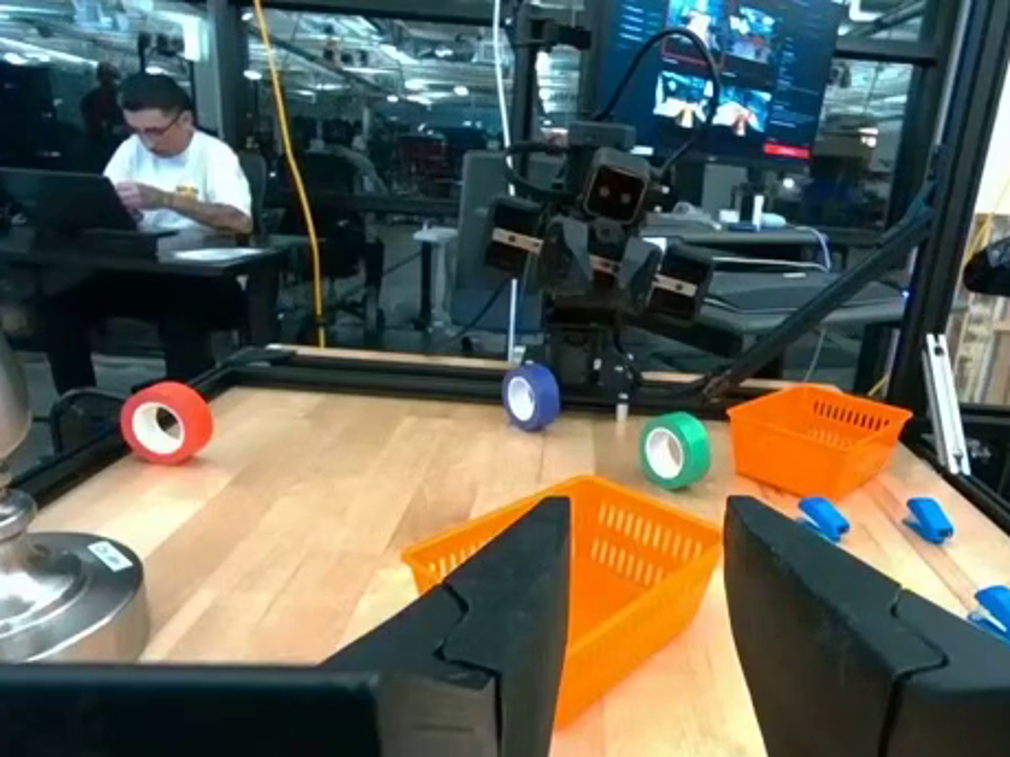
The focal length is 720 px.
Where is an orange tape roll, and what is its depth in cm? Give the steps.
Pixel: (163, 447)
Edge pixels: (127, 443), (206, 404)
Size in the image = √((206 − 127)² + (443 − 404)²) = 88 px
Real size ≈ 6.9 cm
Distance = focal length × real size / size in the image = 720 × 6.9 / 88 = 56.5 cm
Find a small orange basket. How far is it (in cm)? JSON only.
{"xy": [648, 551], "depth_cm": 43.4}
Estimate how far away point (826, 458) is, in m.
0.579
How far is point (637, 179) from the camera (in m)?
0.575
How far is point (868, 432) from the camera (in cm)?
68.5
